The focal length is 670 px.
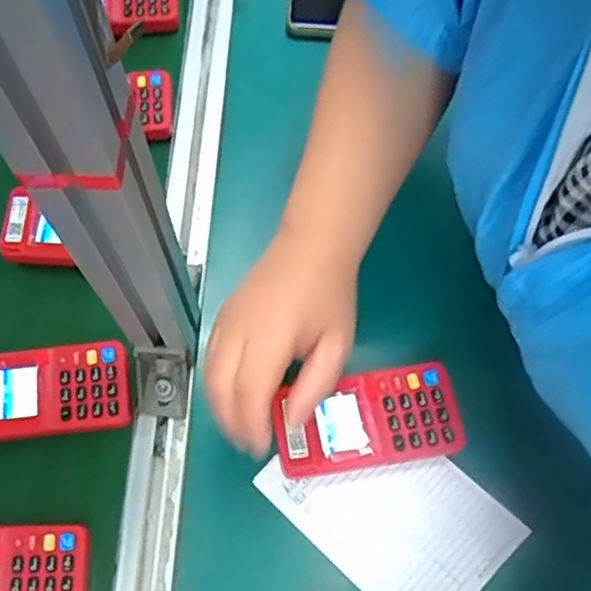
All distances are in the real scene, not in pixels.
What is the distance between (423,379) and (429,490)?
0.241 ft

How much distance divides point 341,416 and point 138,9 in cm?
39.5

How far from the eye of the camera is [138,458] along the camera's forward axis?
0.470 metres

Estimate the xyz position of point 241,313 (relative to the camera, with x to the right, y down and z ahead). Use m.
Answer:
(-0.031, 0.010, 0.367)

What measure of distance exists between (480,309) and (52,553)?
1.427ft

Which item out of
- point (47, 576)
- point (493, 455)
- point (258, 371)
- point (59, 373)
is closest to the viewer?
point (258, 371)

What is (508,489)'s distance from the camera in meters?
0.636

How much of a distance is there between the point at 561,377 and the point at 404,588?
0.655 ft

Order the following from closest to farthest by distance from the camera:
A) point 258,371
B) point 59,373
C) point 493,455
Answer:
point 258,371, point 59,373, point 493,455

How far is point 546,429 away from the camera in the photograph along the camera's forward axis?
2.124ft

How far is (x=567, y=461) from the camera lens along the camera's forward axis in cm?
63.8

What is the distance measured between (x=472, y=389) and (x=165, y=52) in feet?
1.381

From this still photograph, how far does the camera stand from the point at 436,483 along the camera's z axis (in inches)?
18.11

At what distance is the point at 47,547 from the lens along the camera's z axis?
0.429 meters

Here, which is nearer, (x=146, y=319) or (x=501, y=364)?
(x=146, y=319)

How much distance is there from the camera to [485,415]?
655 mm

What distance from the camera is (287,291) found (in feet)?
1.215

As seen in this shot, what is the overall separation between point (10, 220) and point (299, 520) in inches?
12.32

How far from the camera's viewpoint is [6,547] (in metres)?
0.426

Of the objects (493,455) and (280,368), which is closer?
(280,368)

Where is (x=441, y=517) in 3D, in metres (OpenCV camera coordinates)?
(0.095, 0.146, 0.454)

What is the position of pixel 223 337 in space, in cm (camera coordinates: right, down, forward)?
(-4.1, 2.3, 36.9)
